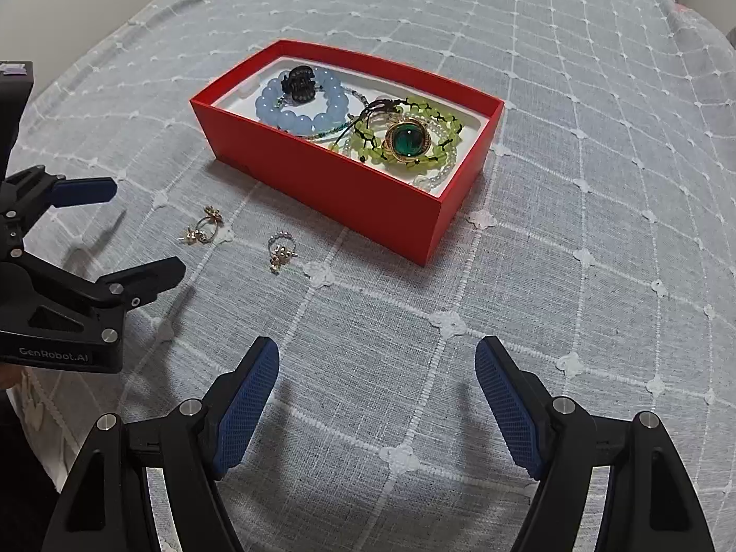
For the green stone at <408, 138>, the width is 1.7 centimeters.
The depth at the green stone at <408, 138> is 15.2 centimeters.
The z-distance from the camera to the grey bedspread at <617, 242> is 17.9 centimeters.
